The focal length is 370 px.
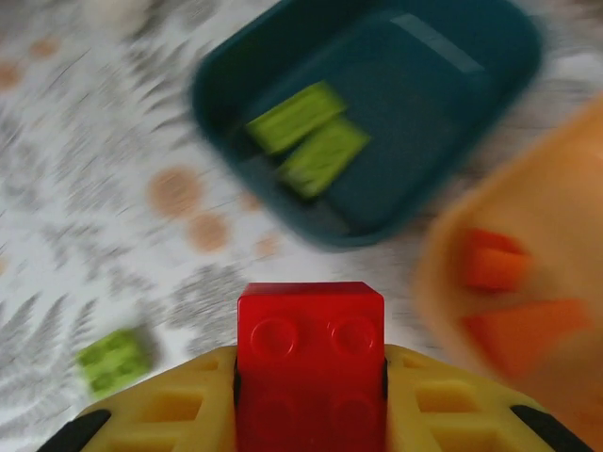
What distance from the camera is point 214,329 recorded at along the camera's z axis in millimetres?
244

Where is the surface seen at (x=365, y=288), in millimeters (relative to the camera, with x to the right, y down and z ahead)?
(14, 15, 86)

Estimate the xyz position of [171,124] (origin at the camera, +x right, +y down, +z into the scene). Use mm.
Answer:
(-106, -80, 291)

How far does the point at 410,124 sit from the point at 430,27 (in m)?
0.097

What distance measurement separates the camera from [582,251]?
0.276 meters

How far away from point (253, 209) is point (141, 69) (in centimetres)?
15.8

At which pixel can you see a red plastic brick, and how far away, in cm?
(310,365), 7.6 cm

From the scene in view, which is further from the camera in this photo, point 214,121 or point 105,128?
point 105,128

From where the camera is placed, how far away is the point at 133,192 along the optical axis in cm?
27.1

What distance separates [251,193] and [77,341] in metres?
0.152

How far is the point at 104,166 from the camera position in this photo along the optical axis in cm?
27.6

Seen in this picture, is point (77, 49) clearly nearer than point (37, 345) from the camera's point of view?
No

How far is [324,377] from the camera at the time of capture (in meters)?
0.076

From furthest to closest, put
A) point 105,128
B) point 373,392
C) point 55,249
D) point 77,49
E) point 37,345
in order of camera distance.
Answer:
1. point 77,49
2. point 105,128
3. point 55,249
4. point 37,345
5. point 373,392

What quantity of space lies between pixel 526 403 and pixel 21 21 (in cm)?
42.9

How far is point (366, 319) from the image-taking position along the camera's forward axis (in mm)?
78

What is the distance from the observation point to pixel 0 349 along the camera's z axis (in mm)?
231

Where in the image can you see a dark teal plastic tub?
(377, 113)

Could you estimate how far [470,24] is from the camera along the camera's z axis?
30.1 centimetres
